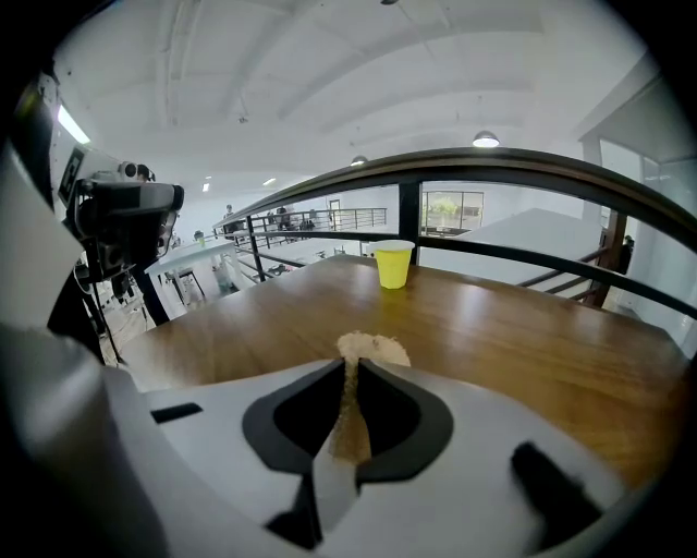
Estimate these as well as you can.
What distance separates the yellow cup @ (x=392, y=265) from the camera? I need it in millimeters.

276 mm

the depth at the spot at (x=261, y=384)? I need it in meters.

0.062 m

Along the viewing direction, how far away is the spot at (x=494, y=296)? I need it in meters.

0.237 m

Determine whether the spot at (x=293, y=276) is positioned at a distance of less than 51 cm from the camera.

Yep

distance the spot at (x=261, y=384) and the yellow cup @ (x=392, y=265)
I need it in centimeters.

25.2 cm

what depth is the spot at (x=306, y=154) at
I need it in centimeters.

430.5 cm

